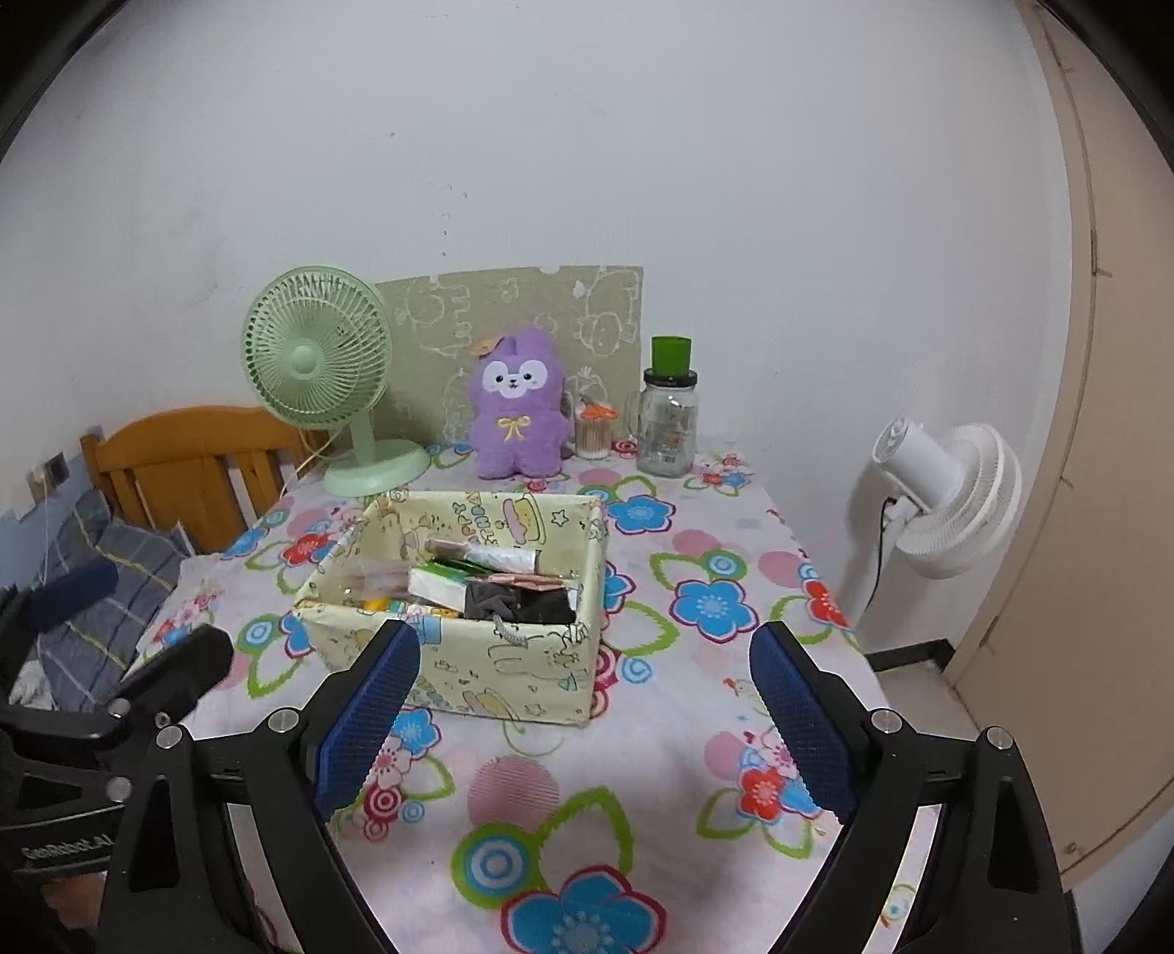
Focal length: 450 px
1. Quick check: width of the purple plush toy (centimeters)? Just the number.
12.3
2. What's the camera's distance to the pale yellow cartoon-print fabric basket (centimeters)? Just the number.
25.1
